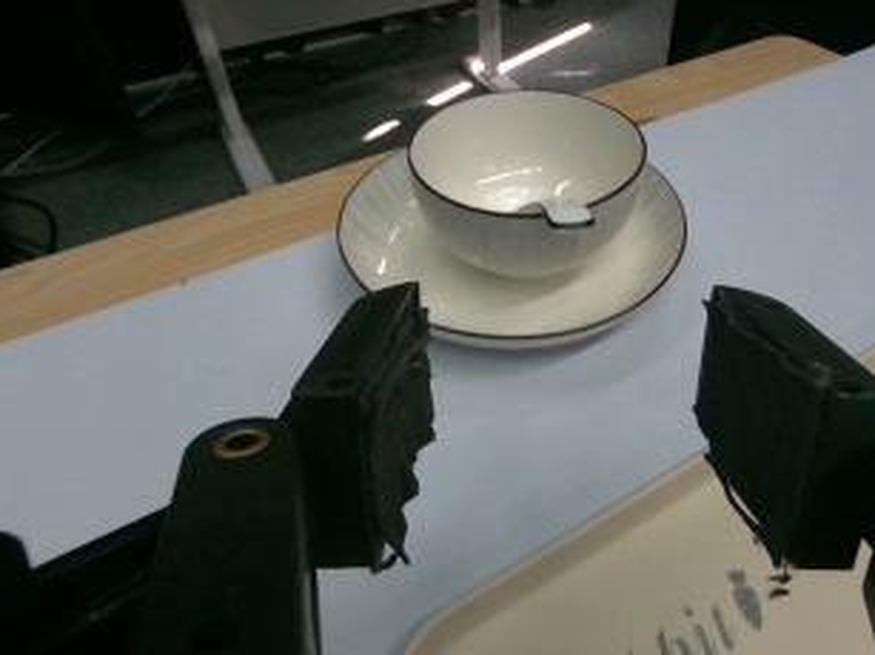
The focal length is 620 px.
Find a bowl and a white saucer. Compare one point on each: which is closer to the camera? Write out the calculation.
Bowl: pixel (525, 160), depth: about 34.5 cm
White saucer: pixel (491, 311), depth: about 30.9 cm
Depths: 30.9 < 34.5
Answer: white saucer
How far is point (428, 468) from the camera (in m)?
0.257
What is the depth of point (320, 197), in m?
0.428
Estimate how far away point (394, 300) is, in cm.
9.7
